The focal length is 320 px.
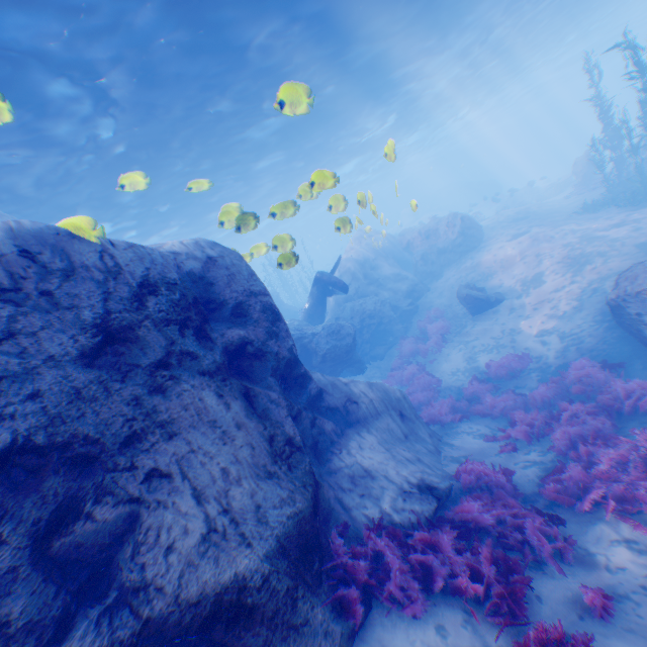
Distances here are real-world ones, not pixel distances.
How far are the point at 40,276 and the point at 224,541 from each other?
161 inches

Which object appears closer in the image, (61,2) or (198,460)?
(198,460)

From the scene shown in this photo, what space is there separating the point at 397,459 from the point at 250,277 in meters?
5.33

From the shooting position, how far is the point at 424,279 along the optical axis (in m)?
22.9

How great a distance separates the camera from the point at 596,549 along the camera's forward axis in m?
5.10

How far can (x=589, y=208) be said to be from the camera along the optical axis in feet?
60.2

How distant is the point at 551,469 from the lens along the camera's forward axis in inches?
264

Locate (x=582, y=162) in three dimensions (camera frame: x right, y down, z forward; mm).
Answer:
(19864, -12352, 24781)

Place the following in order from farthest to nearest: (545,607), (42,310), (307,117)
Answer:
(307,117) → (545,607) → (42,310)

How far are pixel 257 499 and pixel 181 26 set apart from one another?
42.4 feet

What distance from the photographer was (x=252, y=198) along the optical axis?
30.5m

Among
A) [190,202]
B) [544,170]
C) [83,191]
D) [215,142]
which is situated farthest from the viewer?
[544,170]

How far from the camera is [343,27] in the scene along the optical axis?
1338 centimetres

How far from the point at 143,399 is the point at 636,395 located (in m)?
10.2

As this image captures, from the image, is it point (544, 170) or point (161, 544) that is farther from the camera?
point (544, 170)

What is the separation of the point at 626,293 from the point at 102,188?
21.4 meters

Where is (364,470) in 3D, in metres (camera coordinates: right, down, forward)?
(0.87, 3.13, 6.88)

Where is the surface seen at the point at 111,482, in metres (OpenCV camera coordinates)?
(-2.63, 1.98, 4.02)

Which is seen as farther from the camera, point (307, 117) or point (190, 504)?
point (307, 117)

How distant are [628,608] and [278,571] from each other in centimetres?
458

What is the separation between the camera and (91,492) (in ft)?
12.8

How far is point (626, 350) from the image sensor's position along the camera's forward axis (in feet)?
30.8

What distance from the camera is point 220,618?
3.79m
